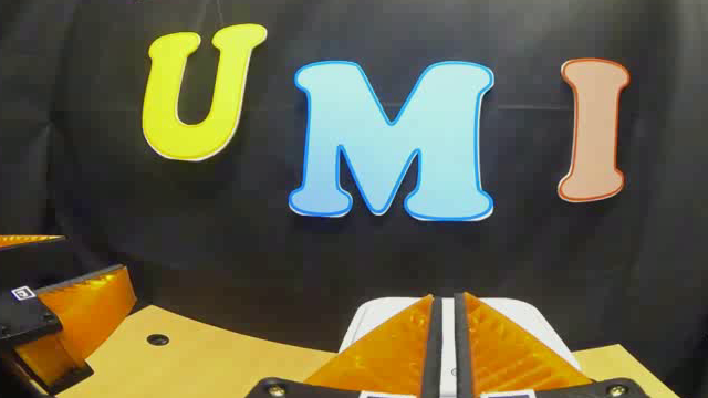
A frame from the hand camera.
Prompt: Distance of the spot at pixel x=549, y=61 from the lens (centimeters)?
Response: 49.2 cm

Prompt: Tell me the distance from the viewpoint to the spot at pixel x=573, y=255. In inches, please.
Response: 21.5 in

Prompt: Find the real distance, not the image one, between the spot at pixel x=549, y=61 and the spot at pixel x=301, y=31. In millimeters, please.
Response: 454 mm

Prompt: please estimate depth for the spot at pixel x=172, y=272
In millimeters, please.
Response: 728 mm

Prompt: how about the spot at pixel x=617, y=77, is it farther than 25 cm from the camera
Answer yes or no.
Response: yes

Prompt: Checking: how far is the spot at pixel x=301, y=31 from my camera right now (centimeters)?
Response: 57.5 cm

